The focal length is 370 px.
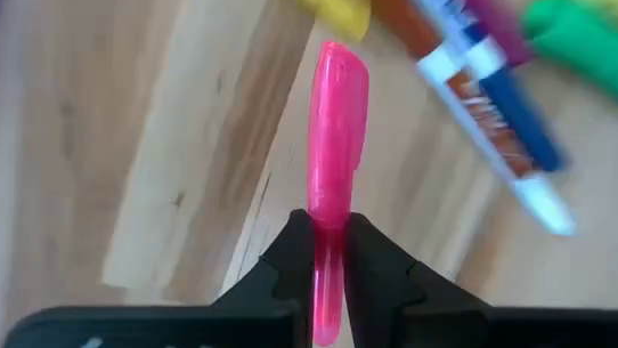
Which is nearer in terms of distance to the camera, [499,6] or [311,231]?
[311,231]

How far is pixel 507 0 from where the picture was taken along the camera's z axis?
0.129 m

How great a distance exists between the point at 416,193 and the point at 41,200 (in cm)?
13.5

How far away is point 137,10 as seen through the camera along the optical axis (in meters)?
0.115

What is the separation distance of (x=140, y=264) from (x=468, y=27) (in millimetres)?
141

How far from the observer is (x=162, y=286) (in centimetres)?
13.8

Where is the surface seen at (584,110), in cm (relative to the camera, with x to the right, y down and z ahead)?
(10.5, -2.4, 14.2)

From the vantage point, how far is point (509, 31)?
12.4 centimetres

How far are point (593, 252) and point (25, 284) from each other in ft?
0.739

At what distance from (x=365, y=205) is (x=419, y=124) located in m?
0.036

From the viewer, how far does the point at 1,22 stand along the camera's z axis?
111 mm

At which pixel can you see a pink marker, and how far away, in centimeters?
(333,154), 9.9 centimeters

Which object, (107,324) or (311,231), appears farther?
(311,231)

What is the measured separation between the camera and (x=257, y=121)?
0.128 metres

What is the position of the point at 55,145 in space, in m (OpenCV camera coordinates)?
(-0.086, -0.010, 0.122)

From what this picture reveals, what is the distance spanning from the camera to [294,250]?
3.10 inches

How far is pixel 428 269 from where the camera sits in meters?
0.073
